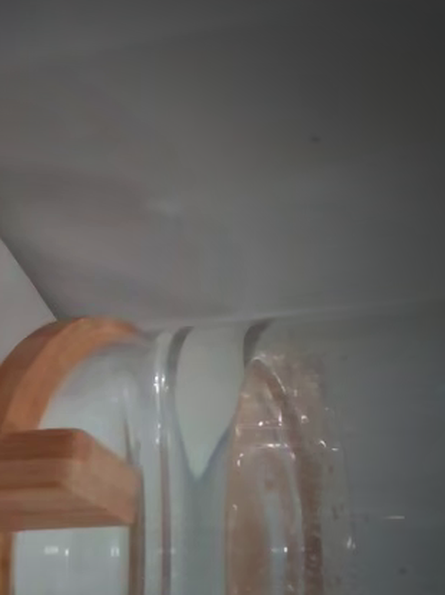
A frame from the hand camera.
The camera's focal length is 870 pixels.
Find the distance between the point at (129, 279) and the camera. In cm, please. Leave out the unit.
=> 44
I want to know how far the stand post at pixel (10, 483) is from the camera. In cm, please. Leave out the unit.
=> 19
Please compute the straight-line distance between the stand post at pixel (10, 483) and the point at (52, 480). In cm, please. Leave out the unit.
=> 1
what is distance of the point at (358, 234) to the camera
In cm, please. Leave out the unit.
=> 39
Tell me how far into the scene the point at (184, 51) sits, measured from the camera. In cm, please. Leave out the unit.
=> 33
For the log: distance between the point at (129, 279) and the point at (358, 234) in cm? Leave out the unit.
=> 12
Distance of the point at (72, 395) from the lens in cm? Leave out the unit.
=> 26
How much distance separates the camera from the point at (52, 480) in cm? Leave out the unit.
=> 19
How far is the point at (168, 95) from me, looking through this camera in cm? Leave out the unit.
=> 35
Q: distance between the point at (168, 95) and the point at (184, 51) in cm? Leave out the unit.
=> 2
